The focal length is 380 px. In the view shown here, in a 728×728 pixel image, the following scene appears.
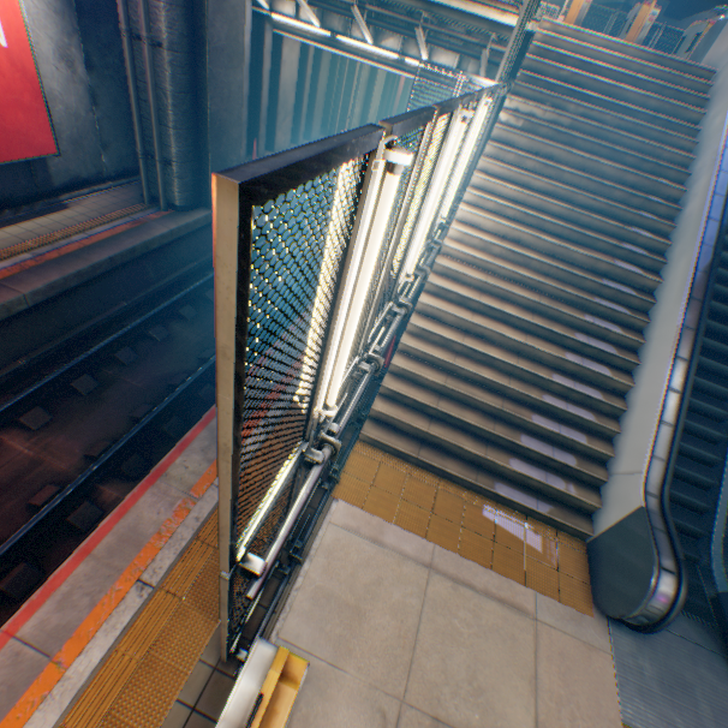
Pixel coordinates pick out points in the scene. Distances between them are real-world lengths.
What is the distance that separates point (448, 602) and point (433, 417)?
9.04 feet

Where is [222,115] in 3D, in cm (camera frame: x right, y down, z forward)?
(-385, -675, 1053)

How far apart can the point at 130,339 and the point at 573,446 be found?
9193 millimetres

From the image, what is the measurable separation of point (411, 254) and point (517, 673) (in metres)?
5.21

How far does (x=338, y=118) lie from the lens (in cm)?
2090

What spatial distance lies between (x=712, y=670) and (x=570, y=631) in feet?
6.61

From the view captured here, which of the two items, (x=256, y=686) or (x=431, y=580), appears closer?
(x=256, y=686)

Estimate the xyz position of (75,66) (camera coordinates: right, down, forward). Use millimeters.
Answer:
(-6859, -7052, 9154)

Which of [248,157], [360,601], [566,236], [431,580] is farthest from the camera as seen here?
[248,157]

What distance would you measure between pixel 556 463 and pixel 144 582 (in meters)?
6.13

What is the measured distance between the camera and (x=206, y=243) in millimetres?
11746

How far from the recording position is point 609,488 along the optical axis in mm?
6117

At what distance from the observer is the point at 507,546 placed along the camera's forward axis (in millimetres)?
5778

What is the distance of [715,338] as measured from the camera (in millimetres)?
7434

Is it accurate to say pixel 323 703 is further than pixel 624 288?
No

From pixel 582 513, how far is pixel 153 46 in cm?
1279

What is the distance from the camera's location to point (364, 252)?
2239 mm

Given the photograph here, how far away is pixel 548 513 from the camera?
610 cm

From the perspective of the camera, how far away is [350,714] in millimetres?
3932

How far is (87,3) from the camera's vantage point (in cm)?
887

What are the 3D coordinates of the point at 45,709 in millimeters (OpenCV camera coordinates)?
(-2928, 3172, 3461)

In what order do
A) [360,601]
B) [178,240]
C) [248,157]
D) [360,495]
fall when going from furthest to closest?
[248,157] → [178,240] → [360,495] → [360,601]

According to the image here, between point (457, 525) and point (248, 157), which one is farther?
point (248, 157)
